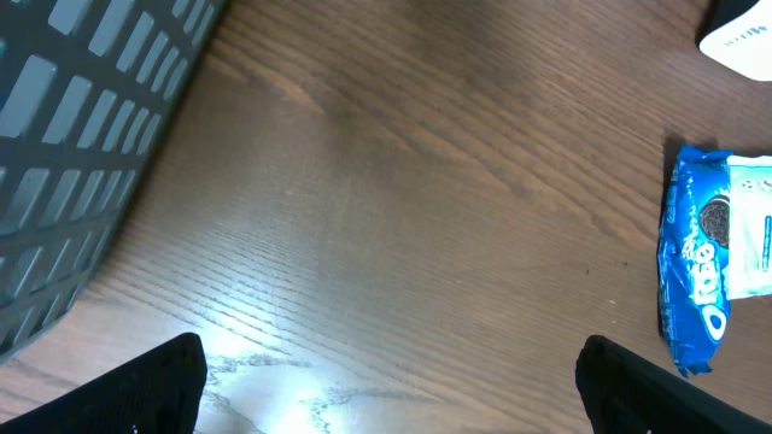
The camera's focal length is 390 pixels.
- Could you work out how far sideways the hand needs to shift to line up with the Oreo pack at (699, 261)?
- That's 10.6 in right.
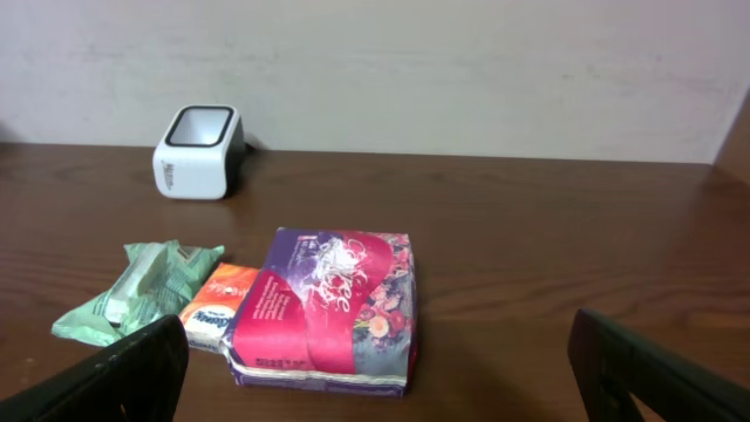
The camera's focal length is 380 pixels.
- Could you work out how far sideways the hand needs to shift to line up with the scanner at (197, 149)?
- That's 8.1 in left.
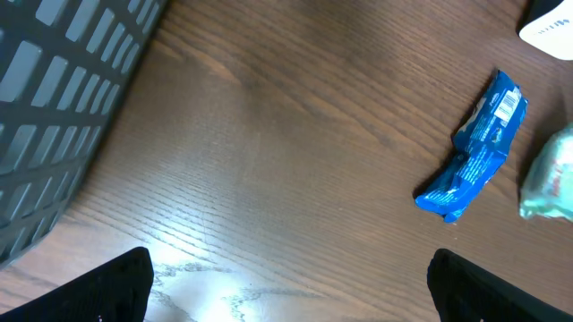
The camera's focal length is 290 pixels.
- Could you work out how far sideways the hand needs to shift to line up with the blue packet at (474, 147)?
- That's 7.6 in right.
